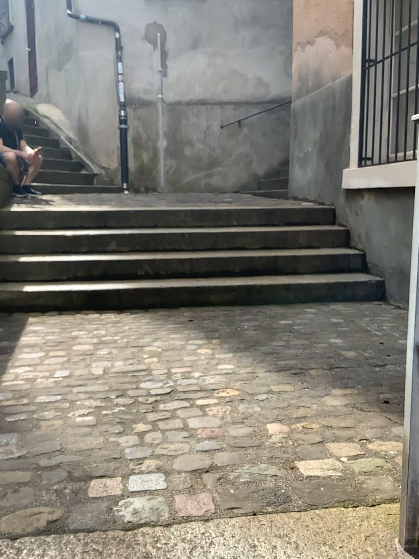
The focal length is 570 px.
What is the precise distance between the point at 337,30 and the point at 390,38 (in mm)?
639

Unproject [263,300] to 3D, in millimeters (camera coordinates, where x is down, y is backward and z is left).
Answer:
(142, -3807, -360)

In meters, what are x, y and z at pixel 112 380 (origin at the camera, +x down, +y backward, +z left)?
(0.41, -2.32, 0.40)

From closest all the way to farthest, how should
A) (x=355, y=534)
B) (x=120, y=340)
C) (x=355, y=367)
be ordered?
(x=355, y=534)
(x=355, y=367)
(x=120, y=340)

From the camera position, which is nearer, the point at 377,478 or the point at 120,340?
the point at 377,478

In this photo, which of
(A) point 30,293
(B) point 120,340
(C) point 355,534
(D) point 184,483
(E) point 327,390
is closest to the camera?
(C) point 355,534

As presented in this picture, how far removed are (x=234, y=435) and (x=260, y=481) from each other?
29 cm

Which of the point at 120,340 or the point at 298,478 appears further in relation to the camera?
the point at 120,340

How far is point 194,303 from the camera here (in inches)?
147

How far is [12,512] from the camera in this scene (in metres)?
1.35

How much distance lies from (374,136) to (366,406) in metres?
2.76

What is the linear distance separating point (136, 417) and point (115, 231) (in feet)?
8.85

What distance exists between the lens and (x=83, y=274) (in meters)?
3.91

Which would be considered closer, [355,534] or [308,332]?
[355,534]

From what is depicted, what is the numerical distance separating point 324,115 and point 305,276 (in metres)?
1.56

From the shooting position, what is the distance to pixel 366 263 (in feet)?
14.0

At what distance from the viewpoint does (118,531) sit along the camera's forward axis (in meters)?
1.29

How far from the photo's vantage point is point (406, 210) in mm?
3587

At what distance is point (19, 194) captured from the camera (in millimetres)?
4844

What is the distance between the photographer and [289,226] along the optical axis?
473cm

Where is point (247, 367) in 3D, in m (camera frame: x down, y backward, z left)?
(0.38, -2.49, -0.17)

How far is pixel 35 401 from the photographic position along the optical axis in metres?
2.07

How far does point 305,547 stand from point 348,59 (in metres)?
4.15
